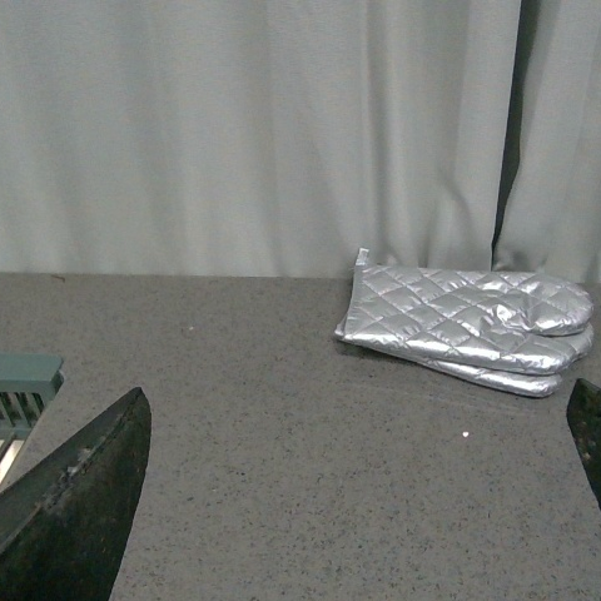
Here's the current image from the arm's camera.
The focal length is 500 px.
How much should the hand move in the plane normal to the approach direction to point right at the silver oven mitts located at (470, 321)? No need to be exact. right by 16 centimetres, down by 20 centimetres
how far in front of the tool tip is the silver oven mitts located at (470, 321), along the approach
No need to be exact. 36 centimetres
